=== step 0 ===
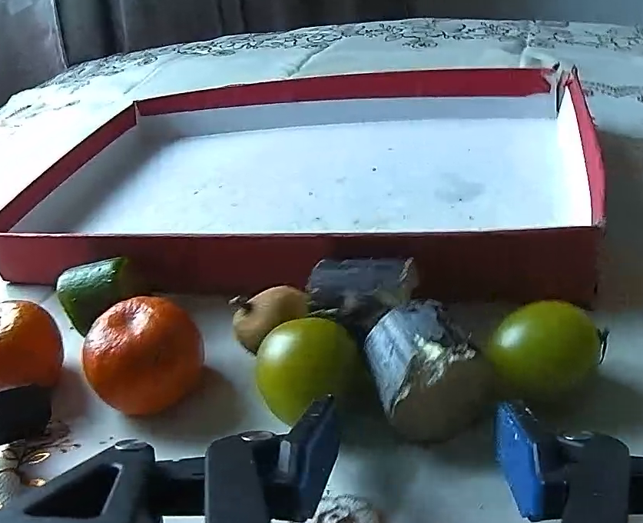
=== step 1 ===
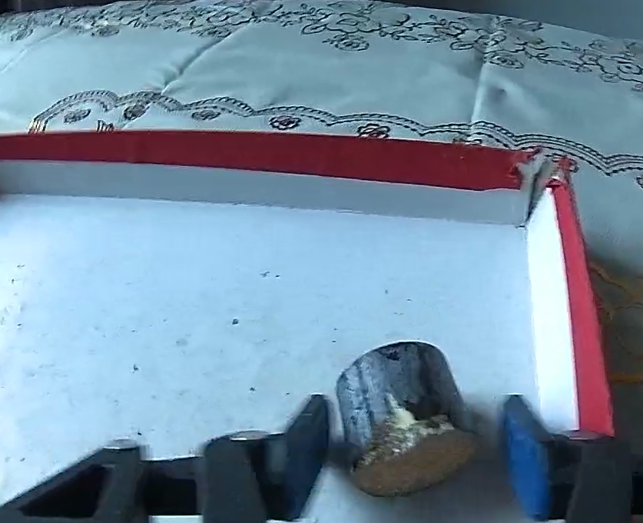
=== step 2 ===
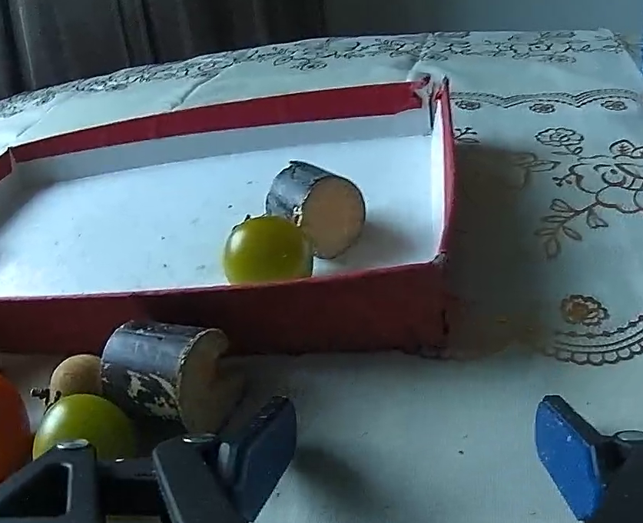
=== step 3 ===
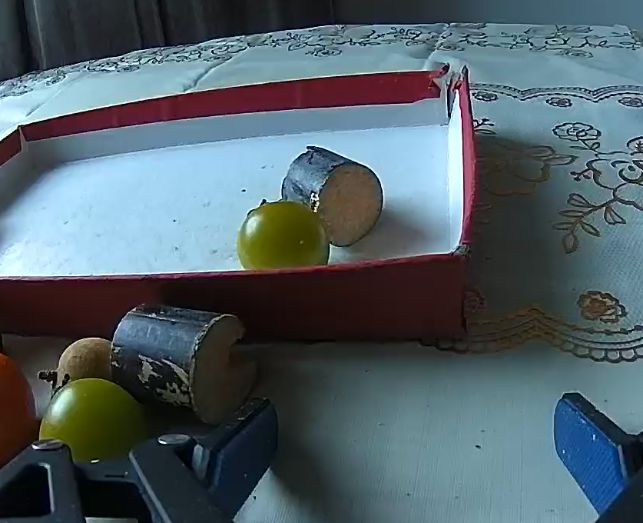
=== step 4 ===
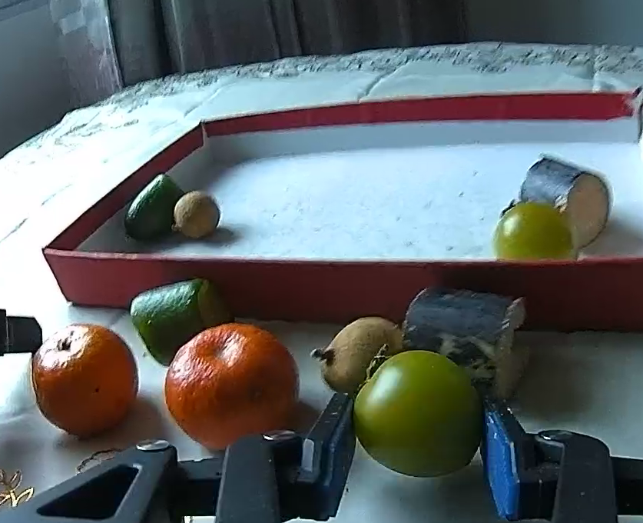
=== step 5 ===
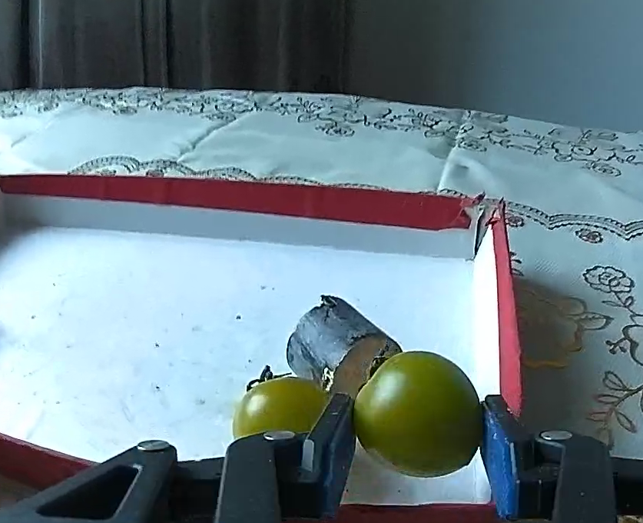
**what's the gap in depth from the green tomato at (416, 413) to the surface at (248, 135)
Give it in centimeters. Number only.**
36.4

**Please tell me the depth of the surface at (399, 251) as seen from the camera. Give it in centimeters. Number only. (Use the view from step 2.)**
23.9

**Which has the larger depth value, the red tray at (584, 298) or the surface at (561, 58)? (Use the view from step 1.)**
surface at (561, 58)

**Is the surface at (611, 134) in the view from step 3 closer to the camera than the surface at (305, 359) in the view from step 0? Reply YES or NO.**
NO.

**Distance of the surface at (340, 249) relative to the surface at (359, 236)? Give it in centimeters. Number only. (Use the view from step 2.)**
1.7

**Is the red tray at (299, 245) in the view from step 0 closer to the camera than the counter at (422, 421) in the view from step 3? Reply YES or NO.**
NO.

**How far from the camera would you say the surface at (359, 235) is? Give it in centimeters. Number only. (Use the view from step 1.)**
23.4

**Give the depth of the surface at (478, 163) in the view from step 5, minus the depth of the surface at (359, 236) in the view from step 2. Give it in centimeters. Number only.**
17.9

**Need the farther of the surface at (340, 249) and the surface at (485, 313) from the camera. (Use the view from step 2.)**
surface at (340, 249)

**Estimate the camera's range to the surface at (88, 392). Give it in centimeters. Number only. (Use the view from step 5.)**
21.5

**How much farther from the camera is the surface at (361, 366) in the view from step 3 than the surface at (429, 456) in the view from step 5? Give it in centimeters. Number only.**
6.3

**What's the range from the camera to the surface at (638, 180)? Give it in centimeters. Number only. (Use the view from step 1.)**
27.2

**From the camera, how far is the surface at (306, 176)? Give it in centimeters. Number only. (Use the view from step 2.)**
23.9

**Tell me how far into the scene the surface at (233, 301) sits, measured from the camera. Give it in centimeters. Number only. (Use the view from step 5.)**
27.0

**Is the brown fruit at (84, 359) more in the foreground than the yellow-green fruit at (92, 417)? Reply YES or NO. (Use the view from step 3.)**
NO.

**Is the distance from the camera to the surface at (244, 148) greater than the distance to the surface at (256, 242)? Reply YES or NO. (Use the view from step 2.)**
YES.

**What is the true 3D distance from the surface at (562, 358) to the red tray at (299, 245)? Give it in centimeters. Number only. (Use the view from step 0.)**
10.5

